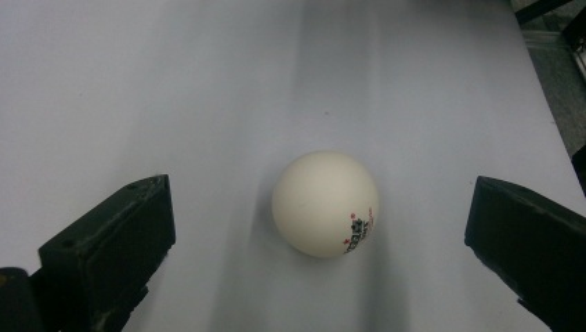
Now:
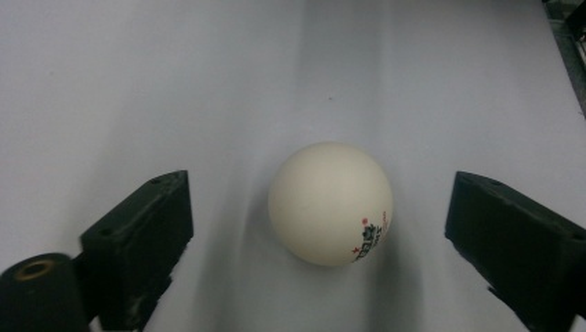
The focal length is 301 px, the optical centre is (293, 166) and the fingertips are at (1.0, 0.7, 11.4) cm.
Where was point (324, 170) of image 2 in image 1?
[318, 174]
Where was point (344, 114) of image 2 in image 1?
[339, 126]
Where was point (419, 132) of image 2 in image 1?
[407, 141]
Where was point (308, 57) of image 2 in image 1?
[305, 76]
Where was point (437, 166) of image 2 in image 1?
[424, 170]
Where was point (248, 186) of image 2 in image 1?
[253, 188]
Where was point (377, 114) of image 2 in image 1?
[369, 126]
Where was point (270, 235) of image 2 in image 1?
[273, 232]
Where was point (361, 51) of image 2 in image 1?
[354, 71]
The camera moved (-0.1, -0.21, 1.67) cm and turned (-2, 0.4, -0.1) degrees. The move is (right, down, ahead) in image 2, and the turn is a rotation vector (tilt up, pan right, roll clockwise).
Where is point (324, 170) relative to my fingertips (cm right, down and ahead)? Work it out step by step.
Match in image 1: (318, 174)
Lens distortion: small
Without the rotation = (318, 174) rotated by (2, -0.4, 0.1) degrees = (316, 164)
Parallax in x = 316 - 324 = -8 px, too small to triangulate
Depth ~ 8.9 cm
Right of the camera = (x - centre x) * depth / focal length = (324 - 293) * 8.9 / 301 = 0.9 cm
Down from the camera = (y - centre y) * depth / focal length = (170 - 166) * 8.9 / 301 = 0.1 cm
From the fingertips = (right, down, depth) - fingertips = (0.9, 0.1, 8.9) - (1.0, 0.7, 11.4) = (-0.1, -0.6, -2.5) cm
Between the fingers? maybe
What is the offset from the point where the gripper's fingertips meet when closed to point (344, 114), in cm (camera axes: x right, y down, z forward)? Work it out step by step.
Match in image 1: (339, 126)
Lens distortion: small
Without the rotation = (339, 126) rotated by (2, -0.4, 0.1) degrees = (337, 115)
Parallax in x = 337 - 344 = -7 px, too small to triangulate
Depth ~ 14.3 cm
Right of the camera = (x - centre x) * depth / focal length = (344 - 293) * 14.3 / 301 = 2.4 cm
Down from the camera = (y - centre y) * depth / focal length = (114 - 166) * 14.3 / 301 = -2.5 cm
From the fingertips = (right, down, depth) - fingertips = (2.4, -2.5, 14.3) - (1.0, 0.7, 11.4) = (1.4, -3.2, 2.9) cm
Between the fingers? no
